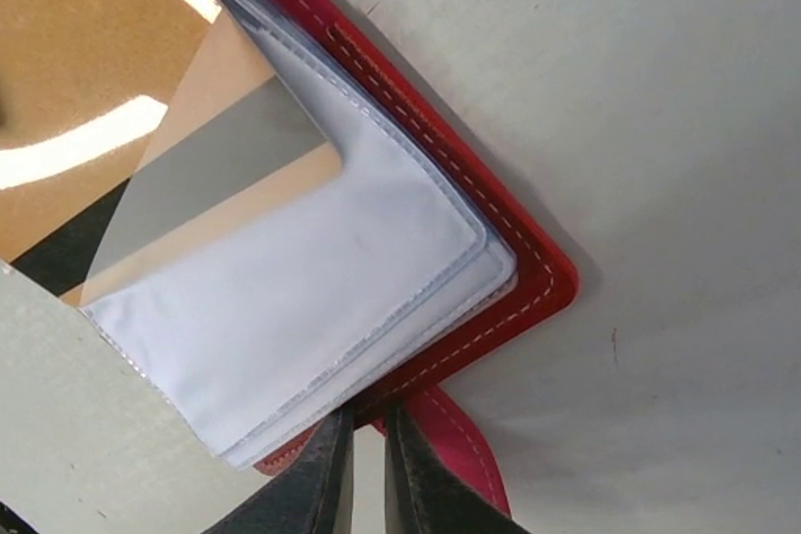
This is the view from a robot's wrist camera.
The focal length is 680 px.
Lateral shift needed to align the end effector with the thin golden-brown card at <40, 60>? Reply in plain English.
My estimate is 0.052 m to the left.
Quick one: depth of the thin golden-brown card at <40, 60>? Reply in plain English.
Roughly 0.108 m from the viewpoint.
